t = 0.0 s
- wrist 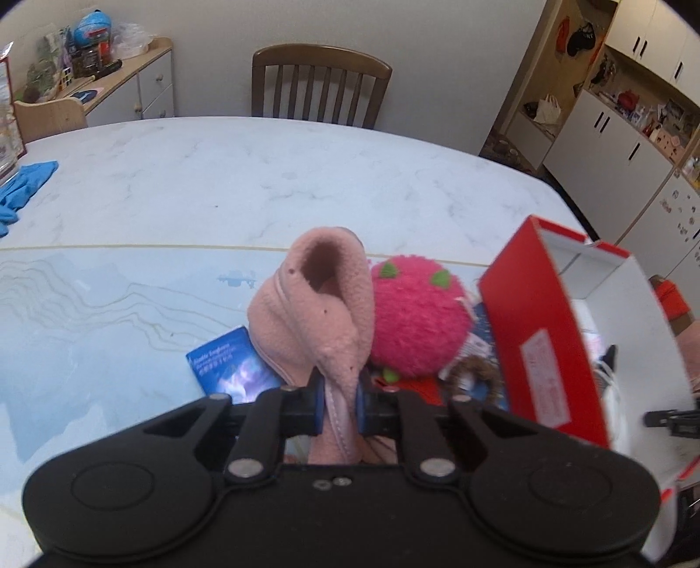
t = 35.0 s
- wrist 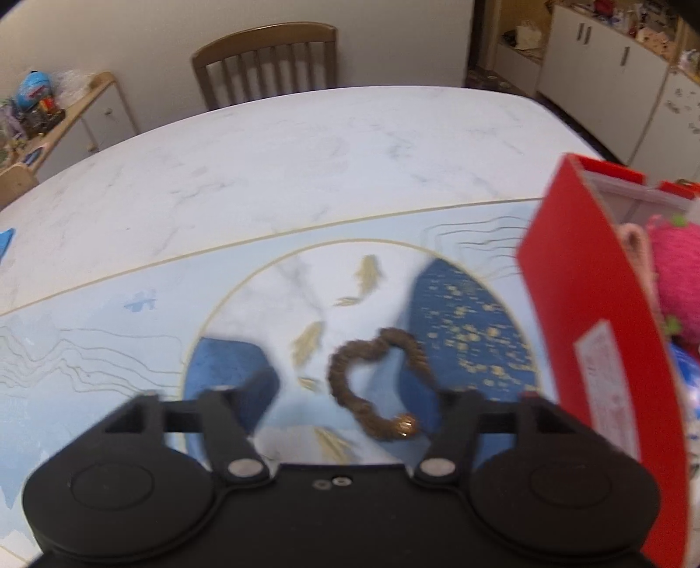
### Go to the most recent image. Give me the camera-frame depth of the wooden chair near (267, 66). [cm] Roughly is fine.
81 centimeters

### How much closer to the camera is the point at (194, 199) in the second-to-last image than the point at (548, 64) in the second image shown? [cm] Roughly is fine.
117 centimeters

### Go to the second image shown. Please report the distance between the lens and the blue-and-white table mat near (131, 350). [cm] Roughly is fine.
21 centimeters

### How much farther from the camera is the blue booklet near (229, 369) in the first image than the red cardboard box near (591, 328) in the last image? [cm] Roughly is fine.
6 centimeters

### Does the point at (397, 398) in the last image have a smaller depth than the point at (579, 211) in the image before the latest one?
yes

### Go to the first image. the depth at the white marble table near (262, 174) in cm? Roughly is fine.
38 centimeters

